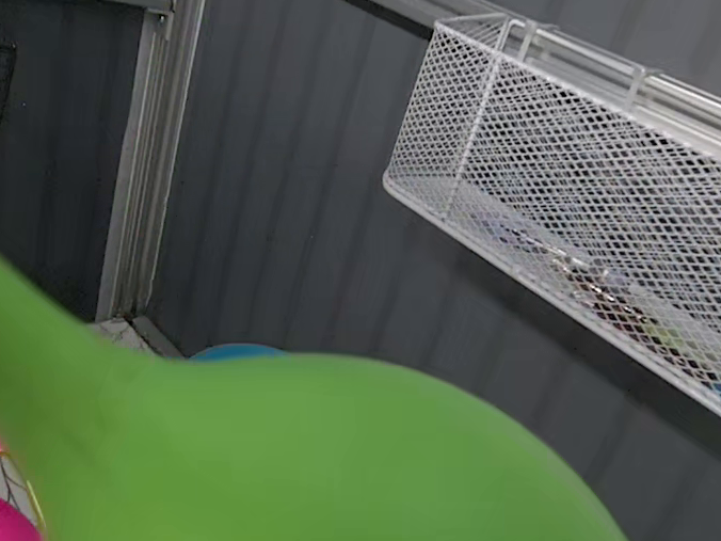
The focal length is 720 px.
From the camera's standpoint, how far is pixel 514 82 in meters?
0.41

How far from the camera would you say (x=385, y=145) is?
646 millimetres

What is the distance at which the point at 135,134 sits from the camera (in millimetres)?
848

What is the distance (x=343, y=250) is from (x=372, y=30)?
0.19 metres

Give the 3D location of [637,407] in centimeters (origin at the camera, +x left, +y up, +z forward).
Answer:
(-19.9, -9.1, 51.0)

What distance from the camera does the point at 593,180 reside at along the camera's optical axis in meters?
0.43

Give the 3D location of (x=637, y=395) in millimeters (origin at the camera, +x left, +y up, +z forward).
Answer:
(-198, -83, 509)

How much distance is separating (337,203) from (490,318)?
19.3 cm

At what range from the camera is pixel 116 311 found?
3.077ft

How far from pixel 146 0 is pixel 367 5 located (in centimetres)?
26.8

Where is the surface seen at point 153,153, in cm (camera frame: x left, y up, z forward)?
(24.7, 13.0, 86.0)

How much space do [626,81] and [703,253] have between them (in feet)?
0.41

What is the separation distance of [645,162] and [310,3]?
38.8 cm

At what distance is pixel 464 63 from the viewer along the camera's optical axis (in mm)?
433

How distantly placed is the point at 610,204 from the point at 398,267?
0.25 metres

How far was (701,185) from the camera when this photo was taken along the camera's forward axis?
16.14 inches

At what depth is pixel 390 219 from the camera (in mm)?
651

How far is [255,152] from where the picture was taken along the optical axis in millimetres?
769
